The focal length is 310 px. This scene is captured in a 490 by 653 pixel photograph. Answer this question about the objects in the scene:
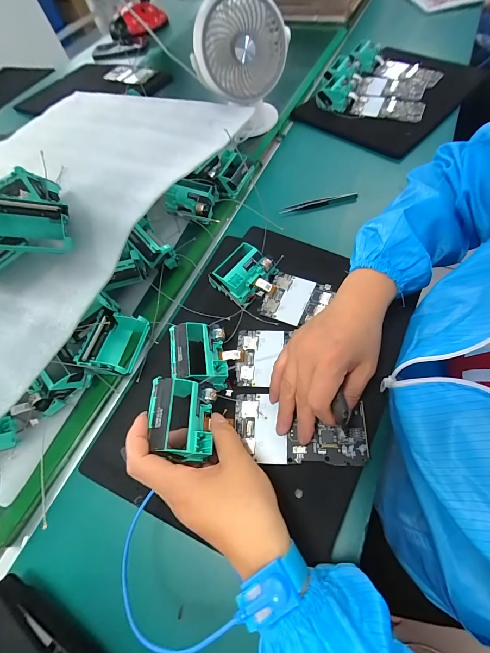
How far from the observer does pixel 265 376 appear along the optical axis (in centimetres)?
34.3

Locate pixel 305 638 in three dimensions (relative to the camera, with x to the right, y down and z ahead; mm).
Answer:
(37, 187, 192)

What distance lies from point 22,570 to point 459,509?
378 mm

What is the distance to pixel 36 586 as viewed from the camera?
30.7 cm

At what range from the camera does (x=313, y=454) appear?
0.300 meters

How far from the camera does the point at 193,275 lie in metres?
0.452

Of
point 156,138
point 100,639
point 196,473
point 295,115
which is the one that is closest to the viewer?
point 196,473

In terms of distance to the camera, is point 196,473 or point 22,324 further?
point 22,324

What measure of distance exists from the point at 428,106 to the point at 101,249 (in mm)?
653

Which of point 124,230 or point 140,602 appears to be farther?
point 124,230

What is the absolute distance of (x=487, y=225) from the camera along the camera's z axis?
298 mm

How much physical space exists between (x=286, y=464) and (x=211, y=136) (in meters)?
0.447

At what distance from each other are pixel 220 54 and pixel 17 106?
666 mm

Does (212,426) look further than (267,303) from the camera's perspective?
No

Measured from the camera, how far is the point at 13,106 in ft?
2.777

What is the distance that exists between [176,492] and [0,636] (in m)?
0.175

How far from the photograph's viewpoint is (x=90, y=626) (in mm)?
291

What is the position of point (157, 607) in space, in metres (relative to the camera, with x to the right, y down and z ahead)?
(-0.074, 0.244, 0.288)

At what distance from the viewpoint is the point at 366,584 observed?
8.48 inches

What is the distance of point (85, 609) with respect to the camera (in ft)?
0.976

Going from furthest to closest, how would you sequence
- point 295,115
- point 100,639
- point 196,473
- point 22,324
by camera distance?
point 295,115
point 22,324
point 100,639
point 196,473

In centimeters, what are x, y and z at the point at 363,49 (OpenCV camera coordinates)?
(26.3, -61.1, 64.2)

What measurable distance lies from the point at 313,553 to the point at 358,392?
143 millimetres
